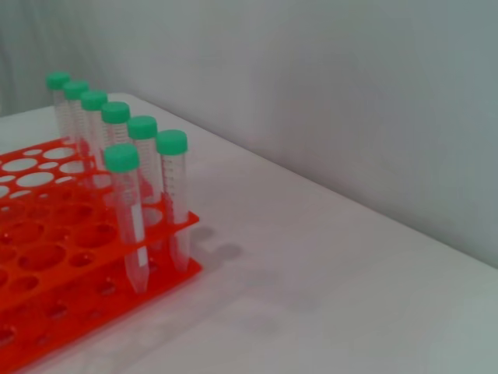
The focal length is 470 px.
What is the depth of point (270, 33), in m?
0.518
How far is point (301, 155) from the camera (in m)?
0.553
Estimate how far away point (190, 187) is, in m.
0.517
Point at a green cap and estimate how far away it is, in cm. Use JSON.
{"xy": [170, 140], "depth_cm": 30.0}
